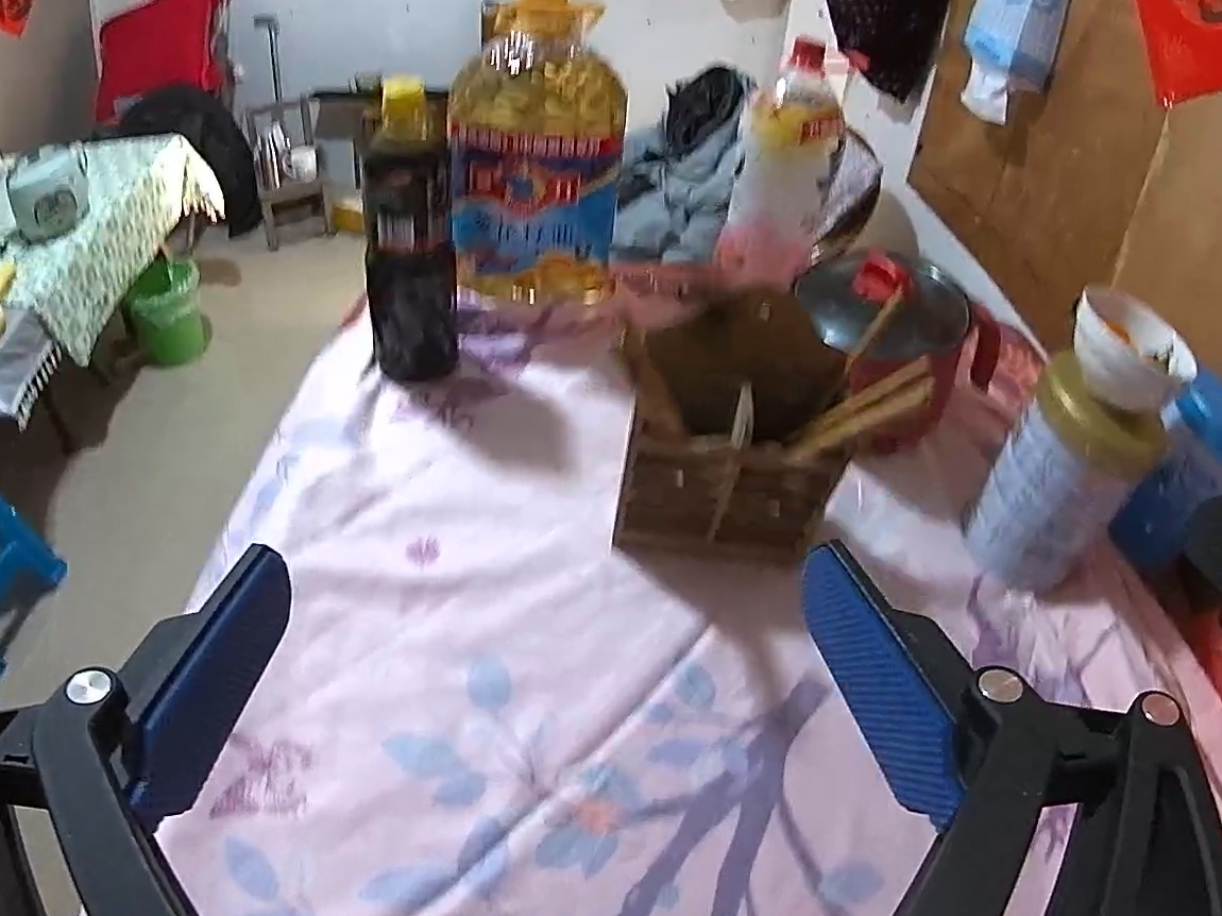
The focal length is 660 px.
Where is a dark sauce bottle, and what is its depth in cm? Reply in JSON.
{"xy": [406, 160], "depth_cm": 47.7}
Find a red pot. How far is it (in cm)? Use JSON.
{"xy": [843, 294], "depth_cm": 52.3}
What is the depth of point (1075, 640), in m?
0.374
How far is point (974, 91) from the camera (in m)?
0.815
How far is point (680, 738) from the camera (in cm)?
35.5
